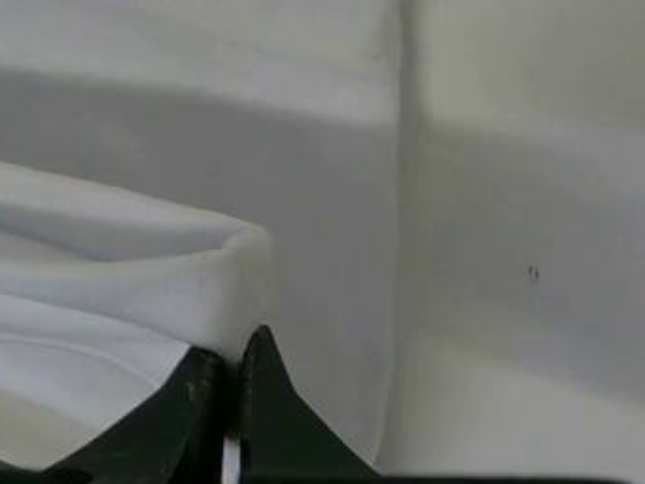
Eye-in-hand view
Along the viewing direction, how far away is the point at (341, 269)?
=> Approximately 218 mm.
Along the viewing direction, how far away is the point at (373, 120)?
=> Approximately 193 mm.
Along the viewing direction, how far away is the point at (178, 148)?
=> Approximately 215 mm.
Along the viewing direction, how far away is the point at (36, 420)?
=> Approximately 308 mm.
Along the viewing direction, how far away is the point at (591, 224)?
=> Approximately 189 mm.
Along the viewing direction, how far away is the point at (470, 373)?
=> Approximately 224 mm.
